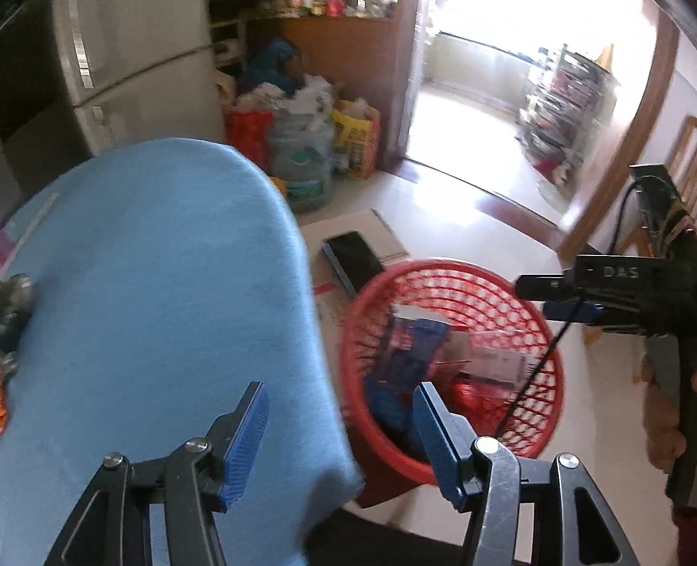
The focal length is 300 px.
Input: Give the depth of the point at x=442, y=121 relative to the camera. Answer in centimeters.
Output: 207.9cm
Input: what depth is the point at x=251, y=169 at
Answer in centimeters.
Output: 34.4cm
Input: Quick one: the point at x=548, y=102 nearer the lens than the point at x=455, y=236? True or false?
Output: False
